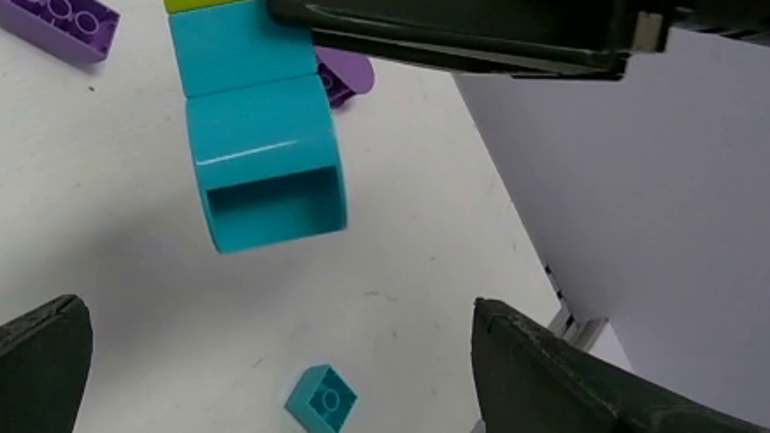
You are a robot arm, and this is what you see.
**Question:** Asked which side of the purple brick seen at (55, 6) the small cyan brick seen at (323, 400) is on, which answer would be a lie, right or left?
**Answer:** left

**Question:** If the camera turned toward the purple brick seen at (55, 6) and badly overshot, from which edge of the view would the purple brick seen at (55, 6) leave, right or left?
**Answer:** right

